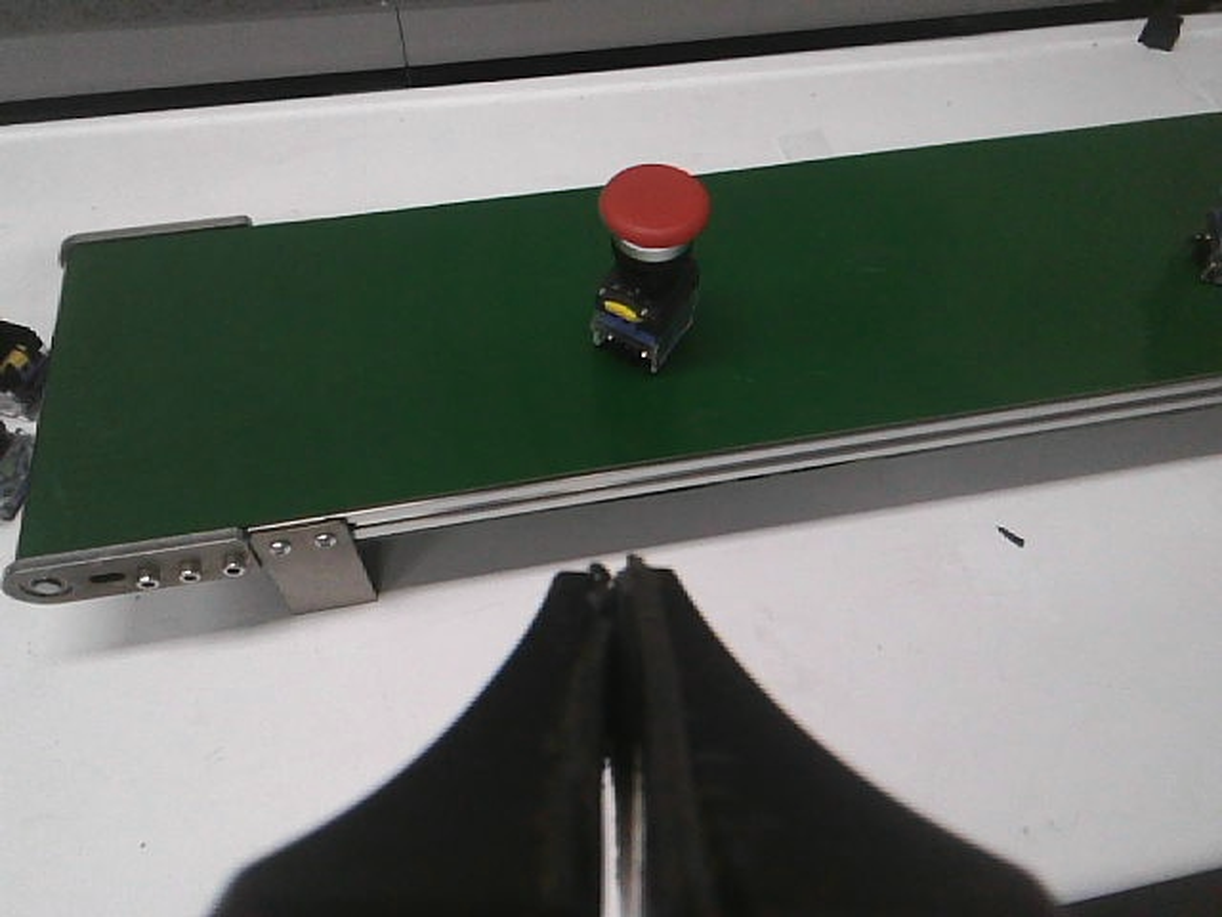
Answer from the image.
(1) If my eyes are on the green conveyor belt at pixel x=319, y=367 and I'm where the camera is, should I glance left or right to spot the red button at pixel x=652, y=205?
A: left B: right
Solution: B
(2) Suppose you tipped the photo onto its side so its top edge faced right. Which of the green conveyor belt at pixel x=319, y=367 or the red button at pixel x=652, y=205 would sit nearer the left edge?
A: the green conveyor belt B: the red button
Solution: A
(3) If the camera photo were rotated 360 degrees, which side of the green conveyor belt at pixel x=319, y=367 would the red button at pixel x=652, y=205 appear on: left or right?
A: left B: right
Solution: B
